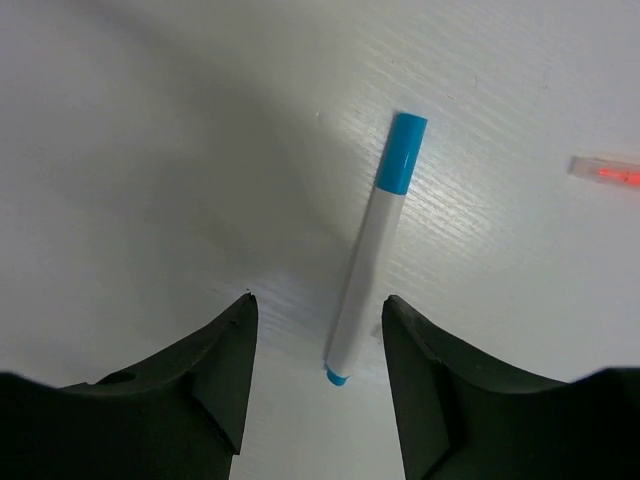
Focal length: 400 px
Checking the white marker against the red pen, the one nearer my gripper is the white marker.
